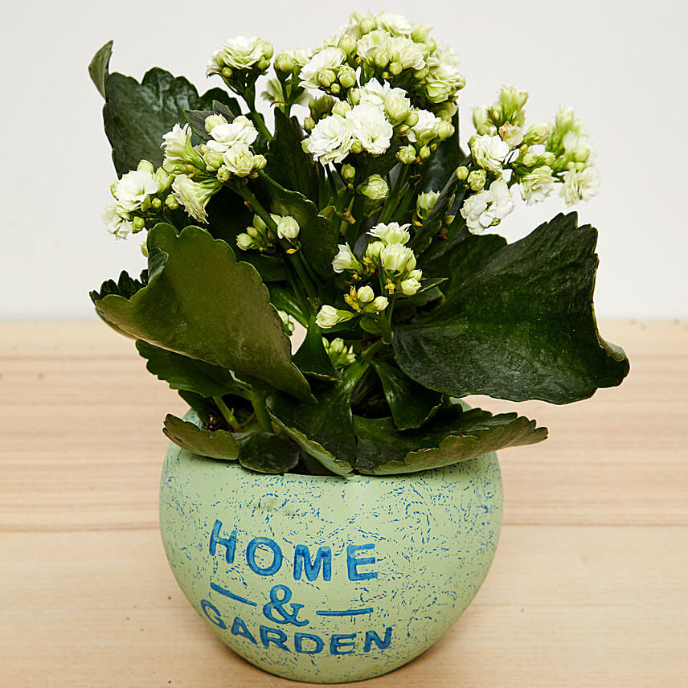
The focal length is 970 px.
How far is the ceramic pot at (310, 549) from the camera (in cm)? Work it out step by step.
Endpoints: (159, 531), (499, 531)
Physical size ≈ 17.5 cm
Apparent size = 499 - 159 = 340 px
Distance from the camera = focal length * physical size / apparent size = 970 * 17.5 / 340 = 49.9 cm
